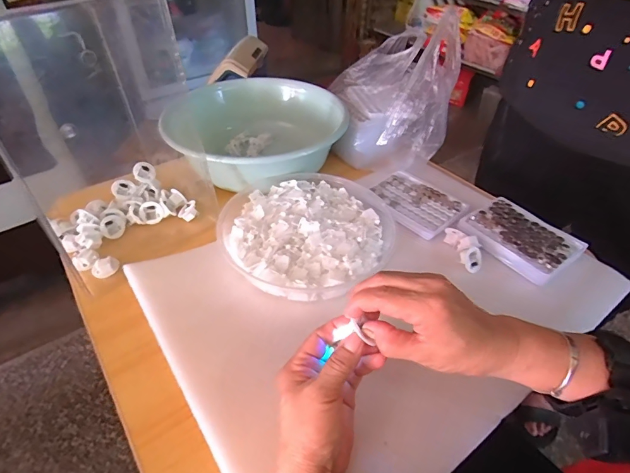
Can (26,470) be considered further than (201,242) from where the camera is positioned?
Yes

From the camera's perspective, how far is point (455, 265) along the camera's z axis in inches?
19.94

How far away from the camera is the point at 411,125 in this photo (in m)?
0.579

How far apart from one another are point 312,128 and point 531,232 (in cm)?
40.5

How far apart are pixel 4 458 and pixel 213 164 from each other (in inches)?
40.25

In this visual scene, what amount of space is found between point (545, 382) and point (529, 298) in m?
0.199

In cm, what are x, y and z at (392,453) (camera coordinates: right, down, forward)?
(6.7, 19.0, 34.0)

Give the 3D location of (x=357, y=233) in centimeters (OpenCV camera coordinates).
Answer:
(5.5, -0.5, 50.8)

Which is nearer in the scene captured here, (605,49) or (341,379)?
(341,379)

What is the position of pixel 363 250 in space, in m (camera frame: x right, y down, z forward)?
(0.062, 0.017, 0.496)

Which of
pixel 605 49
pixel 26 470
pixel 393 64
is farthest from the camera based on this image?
pixel 26 470

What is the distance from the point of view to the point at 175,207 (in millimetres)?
584

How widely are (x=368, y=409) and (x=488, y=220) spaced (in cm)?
32.0

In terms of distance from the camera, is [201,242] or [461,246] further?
[201,242]

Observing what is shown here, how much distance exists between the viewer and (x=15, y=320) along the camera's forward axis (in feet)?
4.128

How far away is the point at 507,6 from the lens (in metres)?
2.110

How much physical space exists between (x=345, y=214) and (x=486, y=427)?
0.298 m

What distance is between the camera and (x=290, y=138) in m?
0.745

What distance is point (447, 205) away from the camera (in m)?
0.571

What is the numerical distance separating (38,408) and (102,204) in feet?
2.826

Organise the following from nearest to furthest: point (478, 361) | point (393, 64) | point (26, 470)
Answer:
point (478, 361) < point (393, 64) < point (26, 470)

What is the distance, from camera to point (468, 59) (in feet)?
7.526

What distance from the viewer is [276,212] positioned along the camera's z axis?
0.527m
